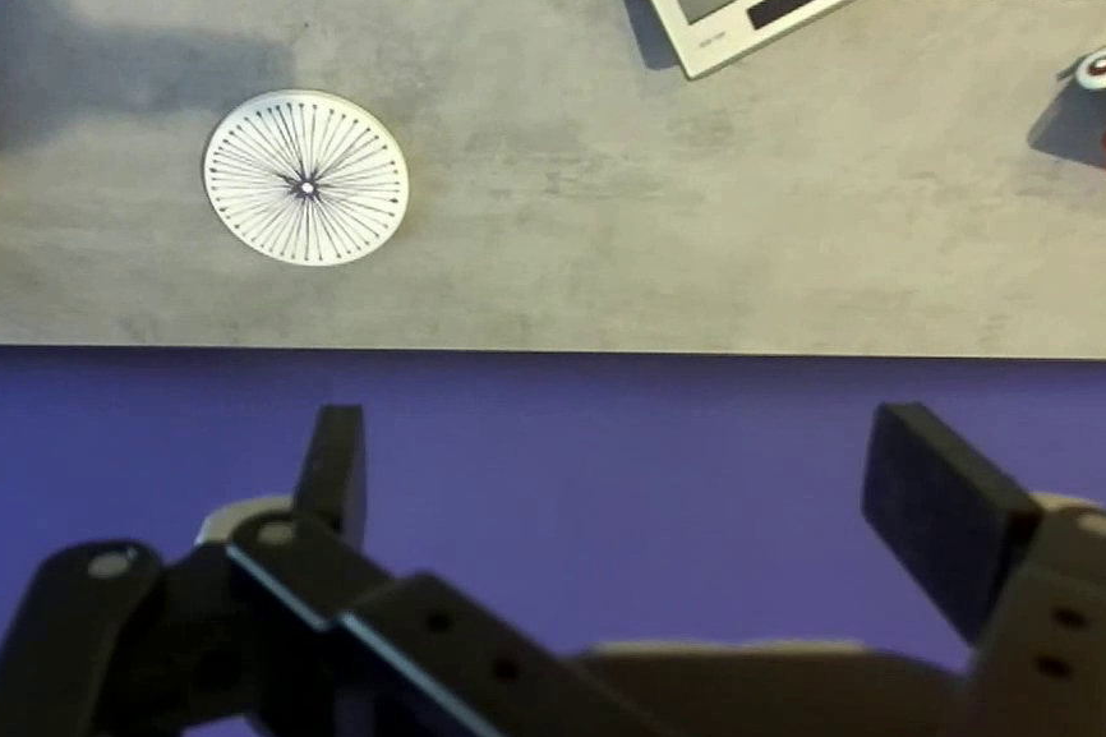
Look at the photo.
the disc seen at (302, 160) measured width: 4.1 inches
the disc seen at (302, 160) z-depth: 18.5 inches
